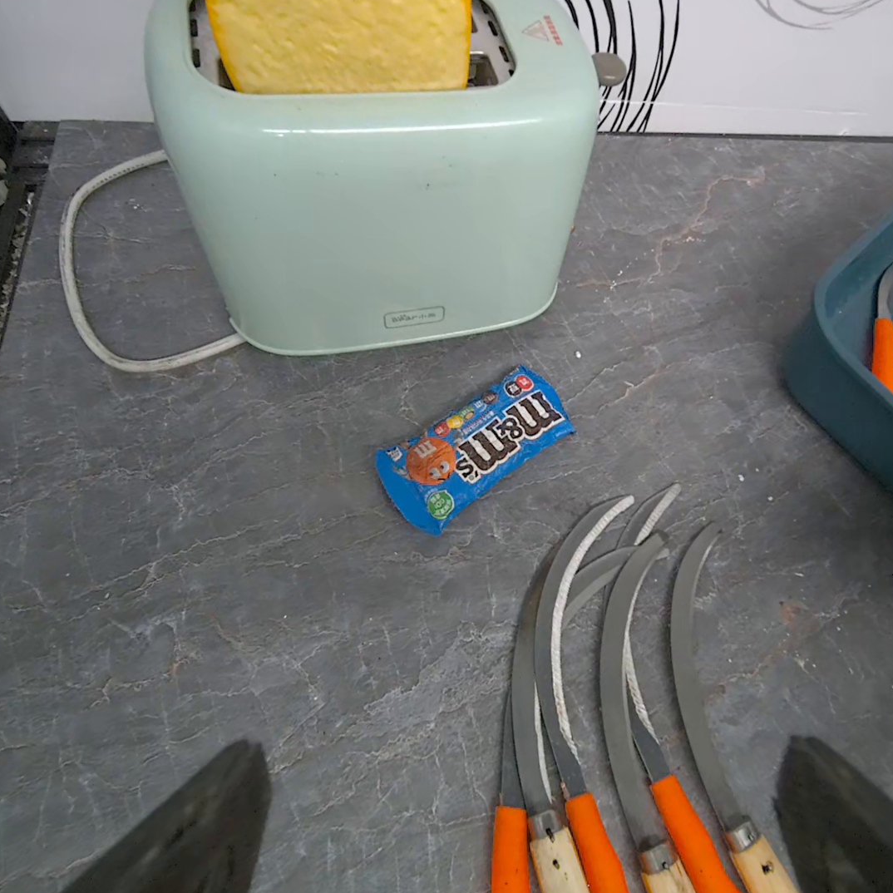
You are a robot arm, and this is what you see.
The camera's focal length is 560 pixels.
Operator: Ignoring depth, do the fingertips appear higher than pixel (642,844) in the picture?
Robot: Yes
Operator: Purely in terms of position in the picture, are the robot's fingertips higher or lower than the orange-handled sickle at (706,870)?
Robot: Higher
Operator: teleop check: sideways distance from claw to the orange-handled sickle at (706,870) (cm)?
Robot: 9.1 centimetres to the right
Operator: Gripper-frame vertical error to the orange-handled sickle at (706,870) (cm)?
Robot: 21.0 centimetres down
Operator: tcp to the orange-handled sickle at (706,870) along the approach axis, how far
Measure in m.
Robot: 0.093 metres
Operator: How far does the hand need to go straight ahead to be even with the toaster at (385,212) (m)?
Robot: 0.241 metres
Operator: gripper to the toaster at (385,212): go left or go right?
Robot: Left
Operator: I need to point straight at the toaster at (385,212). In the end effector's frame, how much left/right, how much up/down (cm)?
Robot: 6.9 centimetres to the left, 5.8 centimetres up
